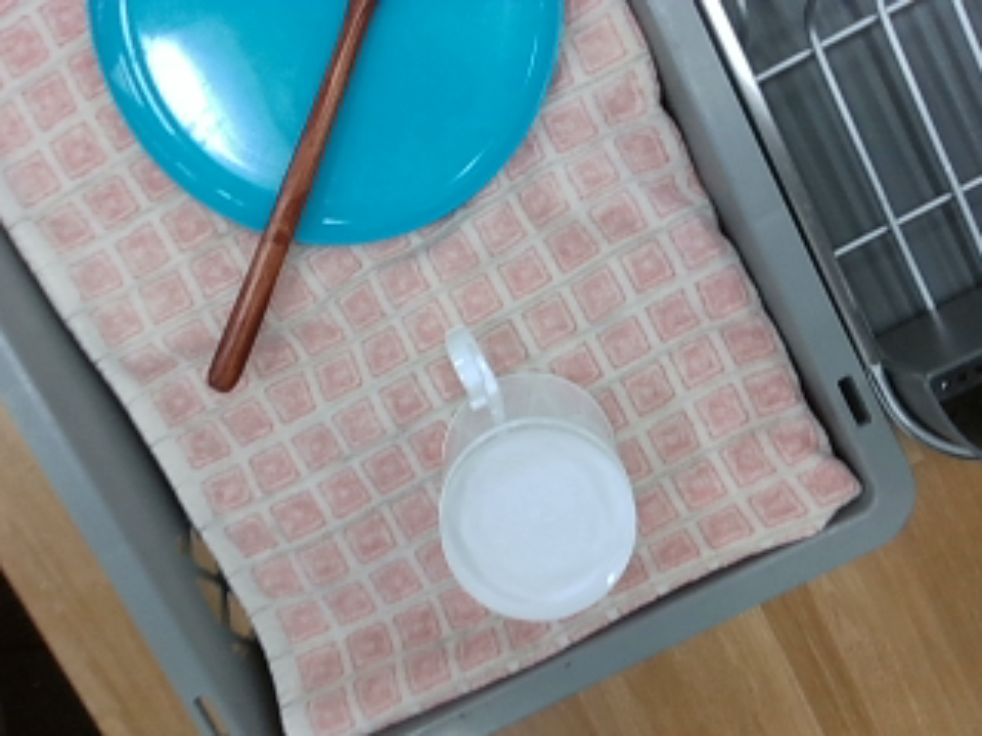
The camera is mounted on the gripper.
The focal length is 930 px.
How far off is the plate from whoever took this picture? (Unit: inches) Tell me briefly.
Depth: 14.3 inches.
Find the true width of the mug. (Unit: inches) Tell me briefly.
I'd put it at 2.4 inches.
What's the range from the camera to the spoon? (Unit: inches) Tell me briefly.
Depth: 14.0 inches.
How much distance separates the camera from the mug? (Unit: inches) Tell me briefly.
About 12.3 inches.
